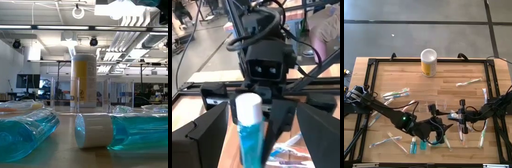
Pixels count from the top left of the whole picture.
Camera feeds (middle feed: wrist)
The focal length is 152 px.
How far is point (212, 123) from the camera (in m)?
0.074
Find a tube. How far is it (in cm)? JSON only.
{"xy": [249, 130], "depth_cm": 13.4}
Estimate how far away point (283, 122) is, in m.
0.184
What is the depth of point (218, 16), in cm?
517.4
